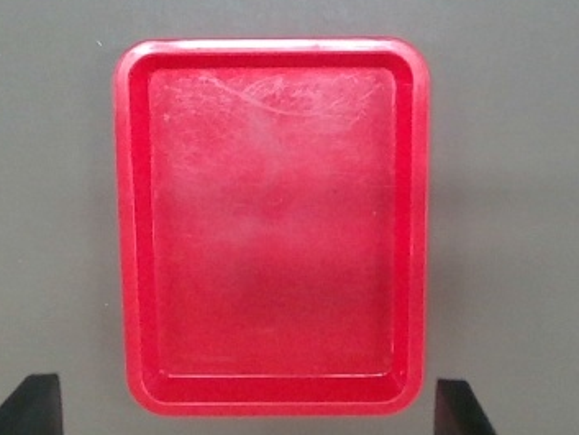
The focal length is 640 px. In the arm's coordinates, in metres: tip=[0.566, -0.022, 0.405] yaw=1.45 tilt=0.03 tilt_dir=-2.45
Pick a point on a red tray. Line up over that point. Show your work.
Red tray: at (271, 227)
Going straight down, the gripper lands at: (289, 184)
Error right in the image ≈ -0.017 m
Error up in the image ≈ -0.039 m
Image right, in the arm's axes = (cos(yaw), sin(yaw)) = (cos(1.45), sin(1.45)) = (0.121, 0.993)
Image up, in the arm's axes = (-sin(yaw), cos(yaw)) = (-0.993, 0.121)
Move = error right × image right + error up × image up = -0.017 × (0.121, 0.993) + (-0.039) × (-0.993, 0.121) = (0.037, -0.022) m
Goal = tip + move = (0.566, -0.022) + (0.037, -0.022) = (0.603, -0.044) m
Distance to move = √(0.037² + (-0.022)²) = 0.043 m
Lined up before the move (within 0.02 m)? 0.043 ≥ 0.02, so no
